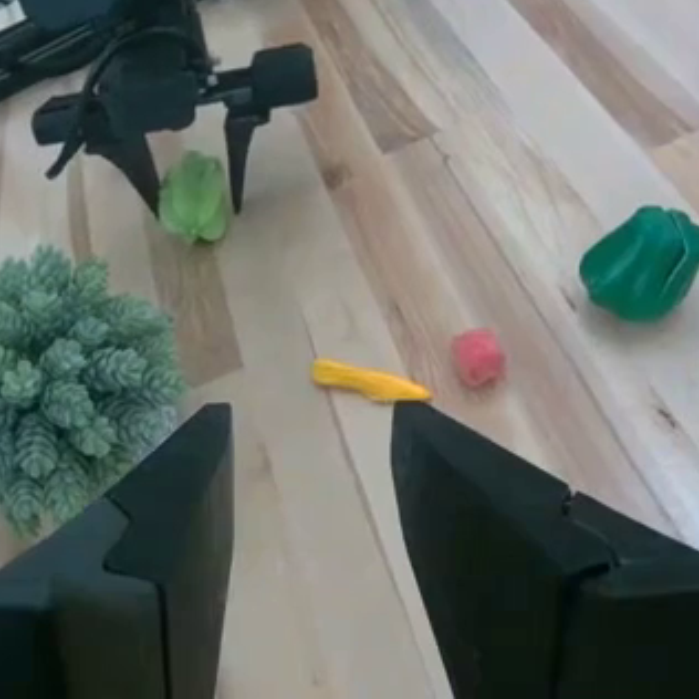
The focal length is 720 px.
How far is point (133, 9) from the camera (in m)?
0.412
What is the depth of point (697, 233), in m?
0.328
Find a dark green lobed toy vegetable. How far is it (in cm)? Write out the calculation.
Pixel: (638, 266)
Edges: (613, 230), (682, 299)
Size in the image = sqrt((682 - 613)^2 + (299 - 230)^2) = 98 px
Real size: about 4.4 cm
Depth = focal length * real size / size in the image = 720 * 4.4 / 98 = 32.3 cm
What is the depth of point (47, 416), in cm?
32.2
